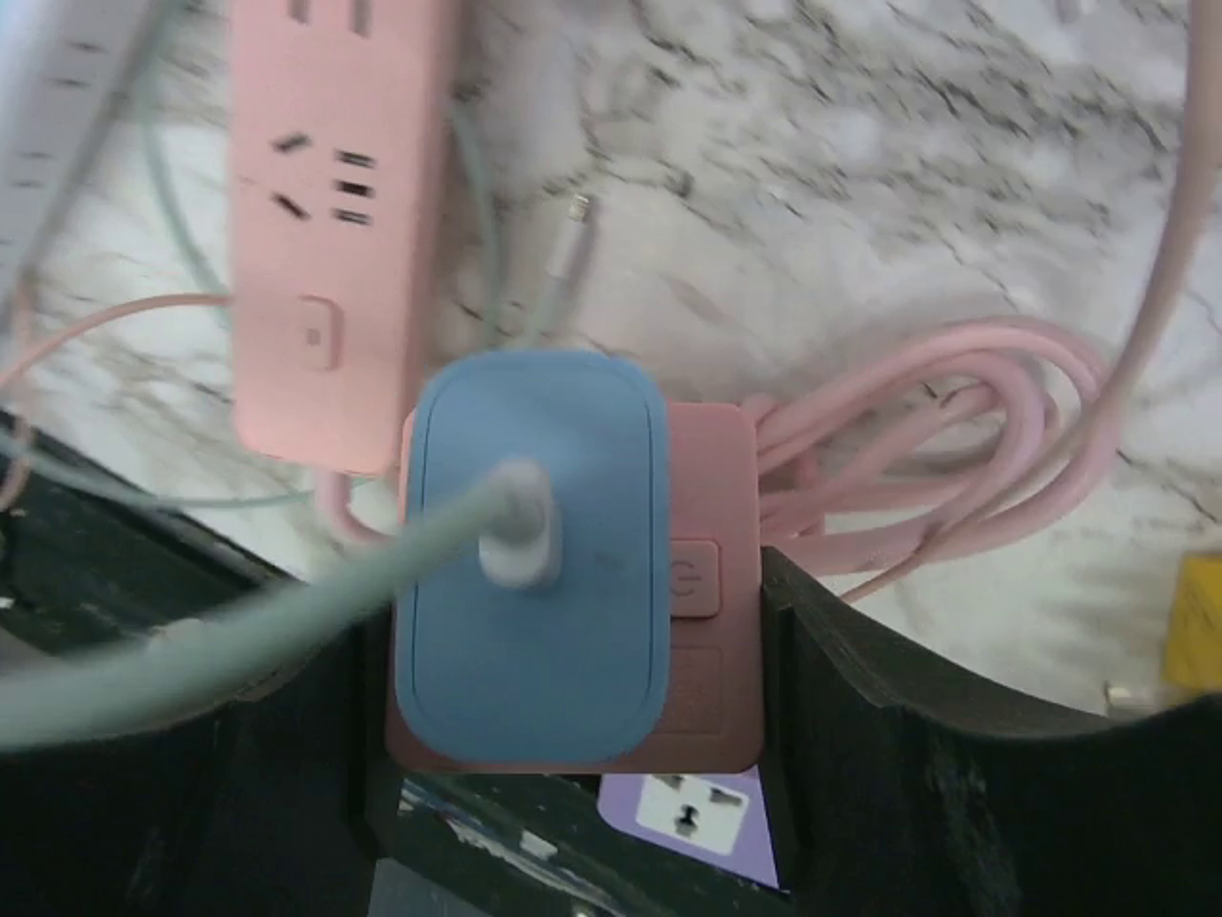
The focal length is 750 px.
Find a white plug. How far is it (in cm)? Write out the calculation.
Pixel: (520, 553)
Opposite edges: (520, 461), (520, 589)
Apparent size = 589 - 461 = 128 px
Physical size ~ 1.5 cm
Depth = focal length * physical size / apparent size = 750 * 1.5 / 128 = 8.8 cm
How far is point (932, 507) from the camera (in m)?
0.192
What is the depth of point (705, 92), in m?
0.176
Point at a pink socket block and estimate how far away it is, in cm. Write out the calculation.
Pixel: (340, 81)
Opposite edges: (233, 237), (434, 237)
Apparent size = 434 - 233 = 201 px
Physical size ~ 4.3 cm
Depth = focal length * physical size / apparent size = 750 * 4.3 / 201 = 16.0 cm
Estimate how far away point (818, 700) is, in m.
0.092
